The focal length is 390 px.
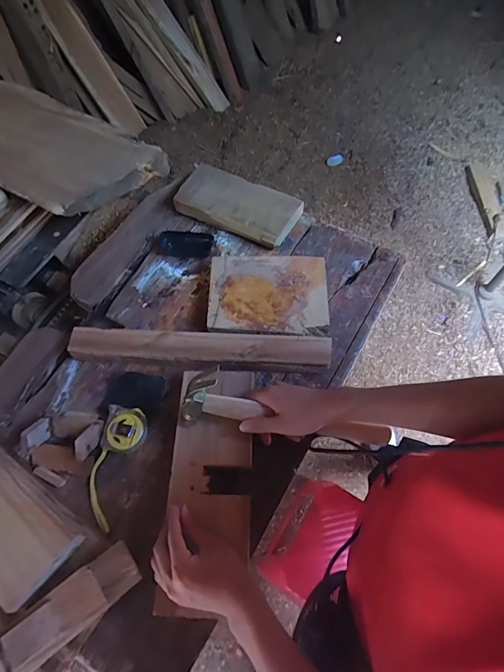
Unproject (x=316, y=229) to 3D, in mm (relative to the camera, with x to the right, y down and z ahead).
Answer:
(135, -221, 808)

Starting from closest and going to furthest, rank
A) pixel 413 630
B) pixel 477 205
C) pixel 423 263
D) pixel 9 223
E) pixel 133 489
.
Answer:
pixel 413 630 < pixel 133 489 < pixel 9 223 < pixel 423 263 < pixel 477 205

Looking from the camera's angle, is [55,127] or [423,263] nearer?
[55,127]

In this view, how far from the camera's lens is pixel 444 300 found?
1692mm

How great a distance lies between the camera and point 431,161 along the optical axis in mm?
2260

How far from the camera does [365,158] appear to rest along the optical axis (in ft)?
7.333

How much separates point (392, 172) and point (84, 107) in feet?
5.698

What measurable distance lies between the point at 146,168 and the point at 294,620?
138.7 cm

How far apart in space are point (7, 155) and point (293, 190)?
1.409 meters

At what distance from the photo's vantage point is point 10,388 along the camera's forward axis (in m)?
0.682

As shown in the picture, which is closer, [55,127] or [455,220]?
[55,127]

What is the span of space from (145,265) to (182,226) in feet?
0.370

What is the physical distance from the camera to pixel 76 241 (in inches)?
38.72

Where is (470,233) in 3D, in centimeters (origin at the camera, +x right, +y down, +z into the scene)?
(108.2, -50.9, 191.6)

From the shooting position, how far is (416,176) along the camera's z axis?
2.180 m

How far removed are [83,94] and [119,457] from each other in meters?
2.199

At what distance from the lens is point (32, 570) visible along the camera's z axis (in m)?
0.471

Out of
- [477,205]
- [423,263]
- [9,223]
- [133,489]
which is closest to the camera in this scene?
[133,489]

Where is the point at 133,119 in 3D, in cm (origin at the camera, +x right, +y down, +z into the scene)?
(-68.4, -124.2, 222.6)

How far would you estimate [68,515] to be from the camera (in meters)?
0.530

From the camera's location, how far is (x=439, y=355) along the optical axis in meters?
1.595

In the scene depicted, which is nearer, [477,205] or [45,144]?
[45,144]

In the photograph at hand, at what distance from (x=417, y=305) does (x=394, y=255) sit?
1020 millimetres
